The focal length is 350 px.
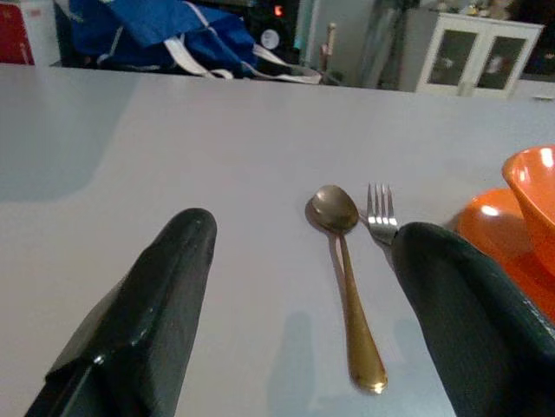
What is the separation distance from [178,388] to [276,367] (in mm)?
102

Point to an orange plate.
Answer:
[494,221]

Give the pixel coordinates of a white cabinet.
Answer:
[478, 56]

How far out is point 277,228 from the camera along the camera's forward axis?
26.4 cm

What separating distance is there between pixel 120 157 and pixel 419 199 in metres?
0.287

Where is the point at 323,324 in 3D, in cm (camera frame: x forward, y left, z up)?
(19.3, -2.2, -6.4)

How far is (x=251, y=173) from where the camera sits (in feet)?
1.111

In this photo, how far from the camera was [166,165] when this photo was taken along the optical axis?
33.3cm

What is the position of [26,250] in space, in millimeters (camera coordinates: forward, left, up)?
(213, 156, -26)

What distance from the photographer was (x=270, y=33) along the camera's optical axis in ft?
3.060

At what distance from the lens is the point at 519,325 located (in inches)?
2.38

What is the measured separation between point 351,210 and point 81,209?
0.682ft

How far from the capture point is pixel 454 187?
0.366m

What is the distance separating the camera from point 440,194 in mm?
347

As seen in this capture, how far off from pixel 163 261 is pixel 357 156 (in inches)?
14.20

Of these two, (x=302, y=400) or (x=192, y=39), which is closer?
(x=302, y=400)

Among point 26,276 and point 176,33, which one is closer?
point 26,276

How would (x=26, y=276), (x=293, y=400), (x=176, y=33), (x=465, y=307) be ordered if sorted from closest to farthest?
(x=465, y=307), (x=293, y=400), (x=26, y=276), (x=176, y=33)

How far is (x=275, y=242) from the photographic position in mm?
249

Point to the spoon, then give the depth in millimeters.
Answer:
(348, 268), 235 millimeters
